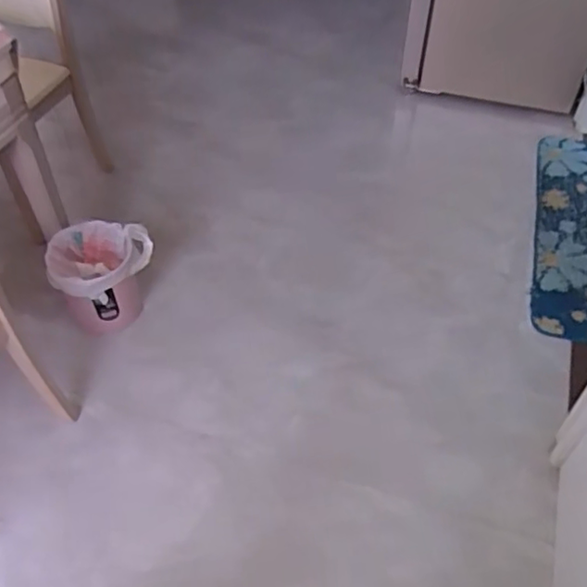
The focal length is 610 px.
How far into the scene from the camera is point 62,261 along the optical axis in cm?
159.1

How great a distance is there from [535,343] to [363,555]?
718 millimetres

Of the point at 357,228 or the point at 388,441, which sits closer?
the point at 388,441

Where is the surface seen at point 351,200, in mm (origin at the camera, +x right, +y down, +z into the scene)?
(179, -287, 1879)

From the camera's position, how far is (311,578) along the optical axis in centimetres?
125.6

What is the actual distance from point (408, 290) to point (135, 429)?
0.81 meters

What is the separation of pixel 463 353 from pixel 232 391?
602 mm

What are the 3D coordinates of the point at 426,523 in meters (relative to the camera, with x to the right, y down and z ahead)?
(0.288, 0.498, 1.318)

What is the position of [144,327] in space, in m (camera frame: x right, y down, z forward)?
(-0.414, 0.094, 1.696)

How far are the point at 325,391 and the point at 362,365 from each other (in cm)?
12.4

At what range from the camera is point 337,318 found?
1646 mm

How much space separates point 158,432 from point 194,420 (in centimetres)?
9.0

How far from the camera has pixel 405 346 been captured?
1.59 meters

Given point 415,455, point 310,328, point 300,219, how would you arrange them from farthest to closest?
point 300,219 → point 310,328 → point 415,455

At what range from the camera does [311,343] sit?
1604 mm

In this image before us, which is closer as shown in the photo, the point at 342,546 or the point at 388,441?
the point at 342,546

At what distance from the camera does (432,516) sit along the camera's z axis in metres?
1.33

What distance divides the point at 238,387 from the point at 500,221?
96.6 centimetres

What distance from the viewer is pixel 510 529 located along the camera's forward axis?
129.9 centimetres

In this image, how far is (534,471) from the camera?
137.3cm

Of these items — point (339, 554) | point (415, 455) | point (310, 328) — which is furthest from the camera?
point (310, 328)

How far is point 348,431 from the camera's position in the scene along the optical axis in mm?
1465

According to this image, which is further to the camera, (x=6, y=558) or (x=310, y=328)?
(x=310, y=328)
